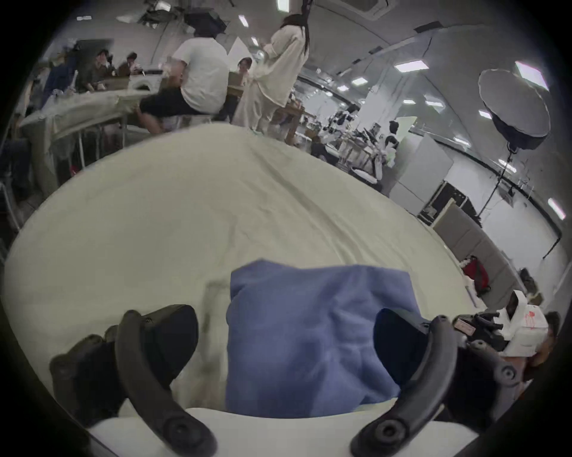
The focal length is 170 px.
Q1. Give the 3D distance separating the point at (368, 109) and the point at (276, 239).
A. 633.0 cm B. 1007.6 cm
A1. A.

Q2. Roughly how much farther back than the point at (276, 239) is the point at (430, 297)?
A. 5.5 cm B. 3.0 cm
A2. A.

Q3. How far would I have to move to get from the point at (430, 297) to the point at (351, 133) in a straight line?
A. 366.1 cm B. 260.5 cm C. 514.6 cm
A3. A.

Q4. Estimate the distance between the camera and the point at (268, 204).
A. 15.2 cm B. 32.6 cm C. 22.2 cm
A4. B.

